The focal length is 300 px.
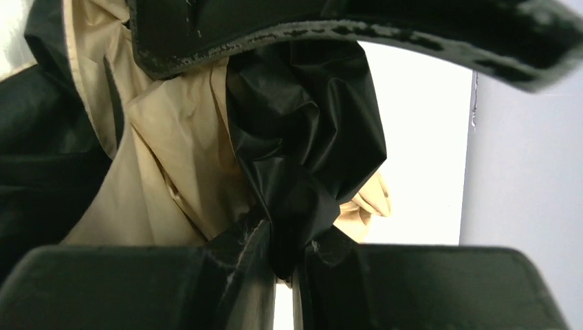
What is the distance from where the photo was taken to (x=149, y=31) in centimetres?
9.6

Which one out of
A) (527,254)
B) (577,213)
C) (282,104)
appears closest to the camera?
(282,104)

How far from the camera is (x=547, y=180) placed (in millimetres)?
459

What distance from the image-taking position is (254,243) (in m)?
0.084

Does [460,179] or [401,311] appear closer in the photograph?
[401,311]

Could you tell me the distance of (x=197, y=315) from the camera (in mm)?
38

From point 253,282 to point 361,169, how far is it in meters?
0.057

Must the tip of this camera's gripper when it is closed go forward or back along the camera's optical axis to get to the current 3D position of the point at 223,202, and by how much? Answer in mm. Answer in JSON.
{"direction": "back", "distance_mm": 27}

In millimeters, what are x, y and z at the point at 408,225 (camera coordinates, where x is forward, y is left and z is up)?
(379, -154, -80)

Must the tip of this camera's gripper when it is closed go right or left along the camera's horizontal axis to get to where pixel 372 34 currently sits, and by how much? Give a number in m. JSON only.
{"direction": "right", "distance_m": 0.018}

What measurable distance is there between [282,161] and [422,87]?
0.308m

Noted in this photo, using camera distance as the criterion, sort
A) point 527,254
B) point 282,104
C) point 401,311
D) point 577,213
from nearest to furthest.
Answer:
point 401,311 → point 282,104 → point 577,213 → point 527,254

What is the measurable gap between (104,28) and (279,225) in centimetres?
10.3

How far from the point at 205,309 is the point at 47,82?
119 mm

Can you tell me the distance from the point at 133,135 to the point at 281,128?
60 mm

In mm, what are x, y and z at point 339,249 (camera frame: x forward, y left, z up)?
(79, -13, -23)

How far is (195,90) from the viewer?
0.116 m

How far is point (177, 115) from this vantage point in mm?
114

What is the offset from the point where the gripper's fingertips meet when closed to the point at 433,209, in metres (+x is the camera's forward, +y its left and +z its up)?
(0.289, -0.217, -0.049)

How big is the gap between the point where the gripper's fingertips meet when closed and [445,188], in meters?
0.399

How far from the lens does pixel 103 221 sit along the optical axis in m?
0.116

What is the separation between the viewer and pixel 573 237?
45.5cm

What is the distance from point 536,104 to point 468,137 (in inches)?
4.07

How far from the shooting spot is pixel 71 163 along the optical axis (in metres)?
0.118

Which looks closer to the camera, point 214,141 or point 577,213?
point 214,141

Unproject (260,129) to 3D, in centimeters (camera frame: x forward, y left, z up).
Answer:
(10.6, 1.0, 1.2)
